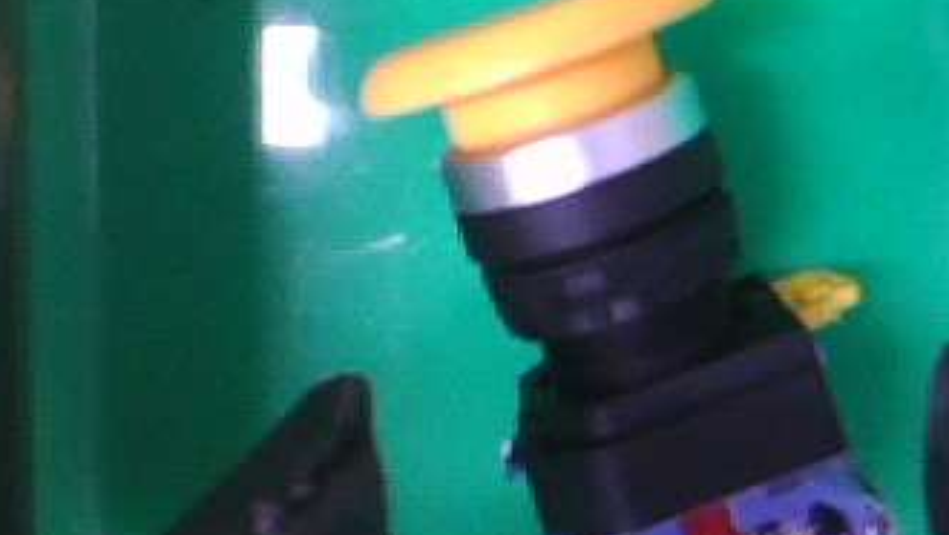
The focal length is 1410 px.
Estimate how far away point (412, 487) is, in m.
0.169
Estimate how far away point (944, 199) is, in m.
0.176
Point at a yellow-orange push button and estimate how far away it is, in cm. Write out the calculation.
Pixel: (521, 76)
Edges: (524, 10), (565, 130)
Size in pixels = sqrt((565 - 524)**2 + (130 - 10)**2) = 127 px
Real size ~ 1.2 cm
Distance = focal length * real size / size in pixels = 1410 * 1.2 / 127 = 13.3 cm
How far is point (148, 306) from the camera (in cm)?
16.4
